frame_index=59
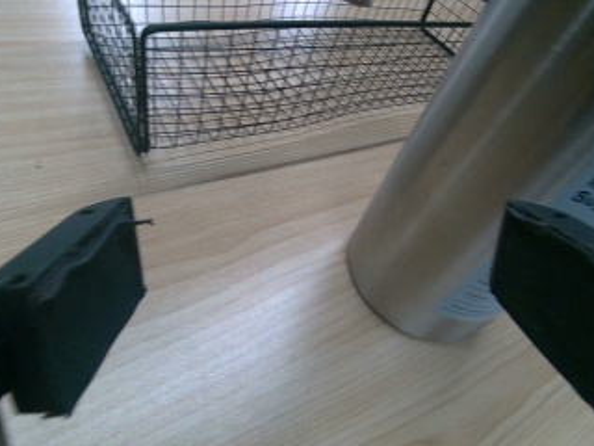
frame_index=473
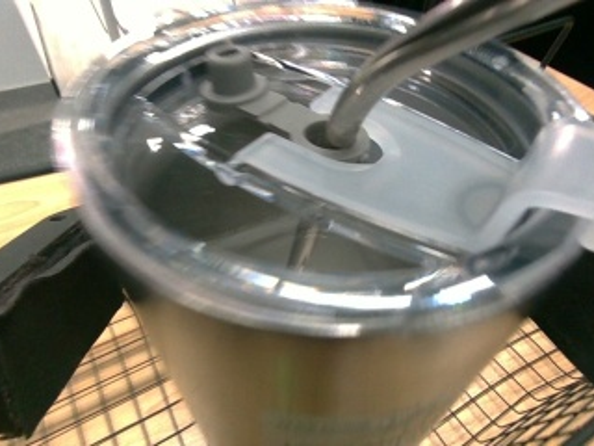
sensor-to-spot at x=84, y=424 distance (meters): 0.182
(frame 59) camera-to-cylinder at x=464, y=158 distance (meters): 0.141
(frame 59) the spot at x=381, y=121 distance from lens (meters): 0.322
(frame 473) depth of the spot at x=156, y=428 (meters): 0.183
